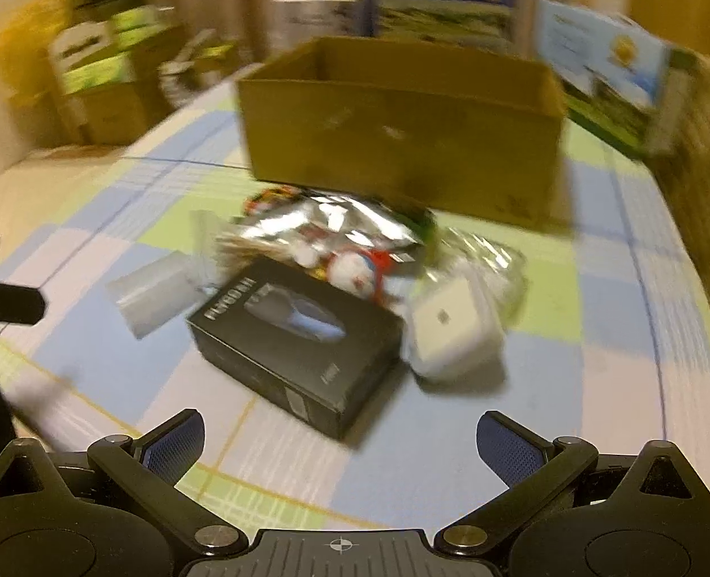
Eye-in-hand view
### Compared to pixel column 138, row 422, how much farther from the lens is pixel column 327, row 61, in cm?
The additional distance from the camera to pixel column 327, row 61, beyond pixel column 138, row 422, is 29 cm.

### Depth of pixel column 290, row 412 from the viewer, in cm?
From the lens, pixel column 290, row 412 is about 27 cm away.

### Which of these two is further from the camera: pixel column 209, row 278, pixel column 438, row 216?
Measured from the camera, the farther of pixel column 209, row 278 and pixel column 438, row 216 is pixel column 438, row 216.

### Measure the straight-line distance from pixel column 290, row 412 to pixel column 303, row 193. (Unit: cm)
The Euclidean distance from pixel column 290, row 412 to pixel column 303, row 193 measures 24 cm.

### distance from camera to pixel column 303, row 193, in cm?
As far as I can tell, pixel column 303, row 193 is 43 cm from the camera.

